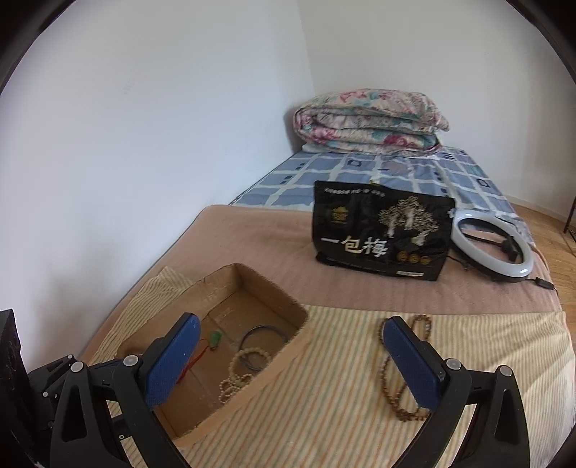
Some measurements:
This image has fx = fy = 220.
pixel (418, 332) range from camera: 26.1 cm
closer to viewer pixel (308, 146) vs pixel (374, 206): pixel (374, 206)
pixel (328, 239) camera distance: 37.0 cm
